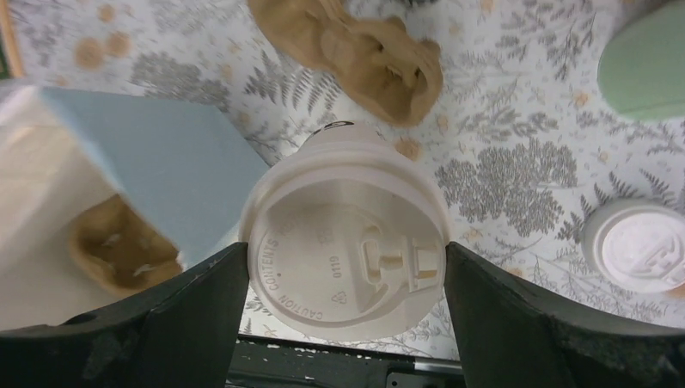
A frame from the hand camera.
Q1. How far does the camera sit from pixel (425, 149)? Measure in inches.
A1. Roughly 16.4 inches from the viewpoint.

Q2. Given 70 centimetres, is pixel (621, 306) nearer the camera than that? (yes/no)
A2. Yes

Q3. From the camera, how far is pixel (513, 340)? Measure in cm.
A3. That's 8.2 centimetres.

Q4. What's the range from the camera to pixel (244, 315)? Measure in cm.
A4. Somewhere near 46.7 centimetres.

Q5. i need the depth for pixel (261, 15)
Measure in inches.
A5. I'd estimate 15.7 inches.

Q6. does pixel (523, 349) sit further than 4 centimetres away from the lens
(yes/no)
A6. Yes

